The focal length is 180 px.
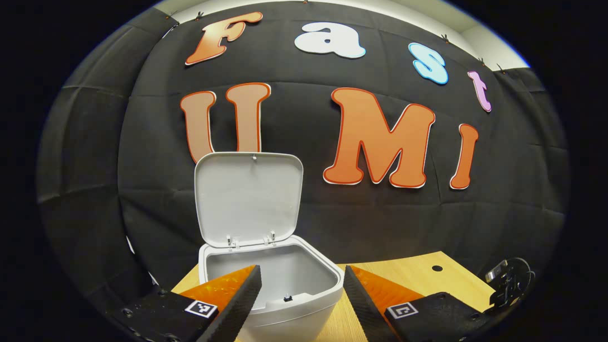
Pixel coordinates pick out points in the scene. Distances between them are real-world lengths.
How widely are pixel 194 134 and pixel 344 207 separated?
0.56 metres

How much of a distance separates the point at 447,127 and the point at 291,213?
0.67m

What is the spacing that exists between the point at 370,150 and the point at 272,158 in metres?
0.32

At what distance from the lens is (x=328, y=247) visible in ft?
1.96

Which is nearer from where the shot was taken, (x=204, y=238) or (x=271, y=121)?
(x=204, y=238)

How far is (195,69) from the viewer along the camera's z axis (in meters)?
0.46

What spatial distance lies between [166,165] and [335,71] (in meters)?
0.68

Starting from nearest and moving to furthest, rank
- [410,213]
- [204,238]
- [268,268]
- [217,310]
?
[217,310] < [204,238] < [268,268] < [410,213]

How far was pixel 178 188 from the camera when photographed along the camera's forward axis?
1.729 ft

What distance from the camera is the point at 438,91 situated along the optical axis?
0.49 metres

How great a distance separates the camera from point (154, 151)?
0.47m

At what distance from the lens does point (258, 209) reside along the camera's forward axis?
34.7 centimetres

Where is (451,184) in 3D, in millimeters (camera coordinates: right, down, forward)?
(612, 48, 555)

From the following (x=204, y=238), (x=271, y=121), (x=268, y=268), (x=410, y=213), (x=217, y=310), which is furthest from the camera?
(x=410, y=213)

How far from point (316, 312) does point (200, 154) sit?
0.57 m

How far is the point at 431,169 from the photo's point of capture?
1.768 ft

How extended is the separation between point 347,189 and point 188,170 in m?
0.54

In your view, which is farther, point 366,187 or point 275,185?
point 366,187

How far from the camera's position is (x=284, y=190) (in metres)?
0.36

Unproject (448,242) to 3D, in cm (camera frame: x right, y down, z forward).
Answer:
(73.8, 38.9, 61.7)

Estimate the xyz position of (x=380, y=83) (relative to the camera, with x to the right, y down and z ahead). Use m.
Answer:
(0.250, -0.333, 0.489)

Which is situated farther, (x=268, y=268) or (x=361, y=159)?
(x=361, y=159)

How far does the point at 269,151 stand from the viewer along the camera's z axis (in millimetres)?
511
